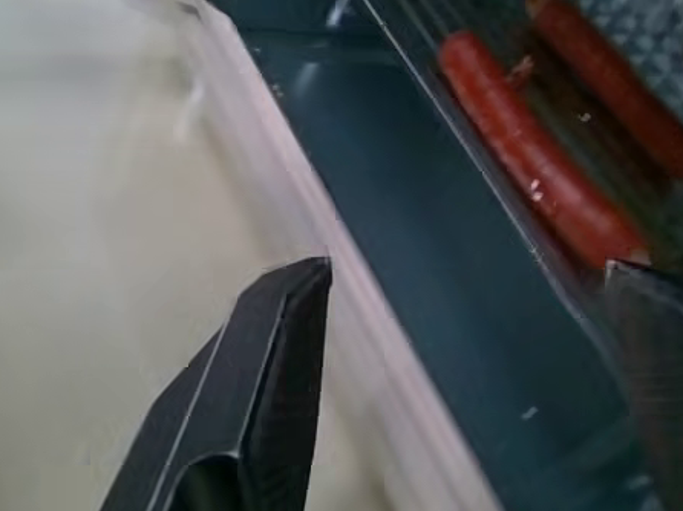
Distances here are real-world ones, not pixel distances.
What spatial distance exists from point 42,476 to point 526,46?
258mm

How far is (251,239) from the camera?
240 mm

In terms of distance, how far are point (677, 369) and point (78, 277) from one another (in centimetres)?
18.2

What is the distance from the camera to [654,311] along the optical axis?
7.8 cm

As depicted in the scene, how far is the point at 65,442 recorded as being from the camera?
0.565 ft

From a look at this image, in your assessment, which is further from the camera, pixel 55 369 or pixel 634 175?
pixel 634 175

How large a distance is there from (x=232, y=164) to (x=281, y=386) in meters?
0.19

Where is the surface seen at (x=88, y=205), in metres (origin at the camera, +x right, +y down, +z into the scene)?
(-0.090, -0.018, 0.220)

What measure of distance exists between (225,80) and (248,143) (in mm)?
28

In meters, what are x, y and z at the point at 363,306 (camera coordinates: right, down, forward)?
(0.007, 0.016, 0.194)

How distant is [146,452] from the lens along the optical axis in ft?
0.21

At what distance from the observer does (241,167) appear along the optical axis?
23.9cm

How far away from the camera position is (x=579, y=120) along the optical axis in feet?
0.86

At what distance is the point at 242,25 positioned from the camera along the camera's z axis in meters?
0.26

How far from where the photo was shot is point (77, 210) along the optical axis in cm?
21.7

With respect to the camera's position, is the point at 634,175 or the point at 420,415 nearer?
the point at 420,415

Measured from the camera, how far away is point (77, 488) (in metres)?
0.17

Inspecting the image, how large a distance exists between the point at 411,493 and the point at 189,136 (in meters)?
0.17

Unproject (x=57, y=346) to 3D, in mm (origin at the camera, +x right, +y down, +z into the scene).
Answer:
(-85, 27, 187)

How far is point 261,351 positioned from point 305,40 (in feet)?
0.80
